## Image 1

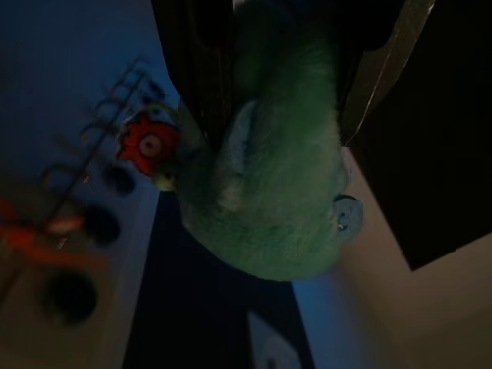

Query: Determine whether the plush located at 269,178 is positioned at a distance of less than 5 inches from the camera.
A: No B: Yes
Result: B
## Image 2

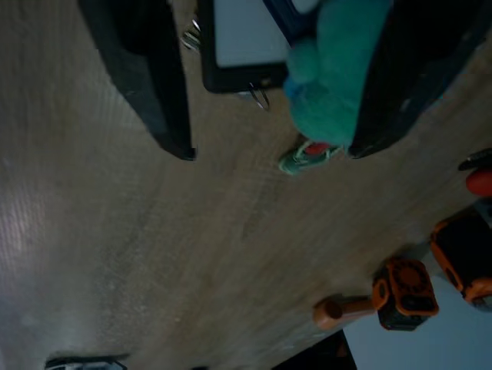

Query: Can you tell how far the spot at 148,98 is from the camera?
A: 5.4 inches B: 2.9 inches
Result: B
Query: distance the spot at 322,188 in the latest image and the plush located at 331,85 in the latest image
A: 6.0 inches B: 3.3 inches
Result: A
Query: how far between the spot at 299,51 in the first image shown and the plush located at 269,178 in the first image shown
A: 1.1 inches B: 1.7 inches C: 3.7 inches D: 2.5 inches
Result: A
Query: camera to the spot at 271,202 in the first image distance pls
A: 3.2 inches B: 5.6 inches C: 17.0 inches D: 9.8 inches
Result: A
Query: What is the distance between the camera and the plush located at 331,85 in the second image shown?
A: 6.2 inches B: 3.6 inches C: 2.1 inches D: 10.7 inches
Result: A
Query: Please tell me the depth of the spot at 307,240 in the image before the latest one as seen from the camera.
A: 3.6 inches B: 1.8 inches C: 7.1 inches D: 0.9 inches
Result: A
